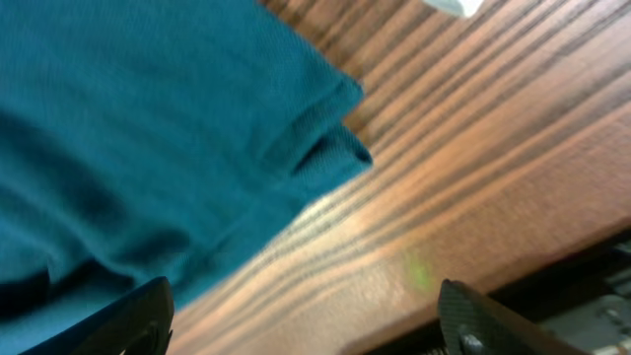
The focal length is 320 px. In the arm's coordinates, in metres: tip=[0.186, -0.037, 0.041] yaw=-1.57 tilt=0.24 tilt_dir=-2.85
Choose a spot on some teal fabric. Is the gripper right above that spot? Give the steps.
Teal fabric: at (175, 139)
Where the gripper would land: (304, 187)
Offset right in the image ≈ -0.049 m
Offset up in the image ≈ 0.023 m
Image right, in the arm's axes = (cos(yaw), sin(yaw)) = (cos(-1.57), sin(-1.57)) = (0.001, -1.000)
Image up, in the arm's axes = (-sin(yaw), cos(yaw)) = (1.000, 0.001)
Move = offset right * image right + offset up * image up = -0.049 * (0.001, -1.000) + 0.023 * (1.000, 0.001) = (0.023, 0.049) m
New position = tip + move = (0.186, -0.037) + (0.023, 0.049) = (0.209, 0.012) m
Distance to move = sqrt(0.023^2 + 0.049^2) = 0.054 m
Lined up (within 0.02 m)? 0.054 >= 0.02, so no
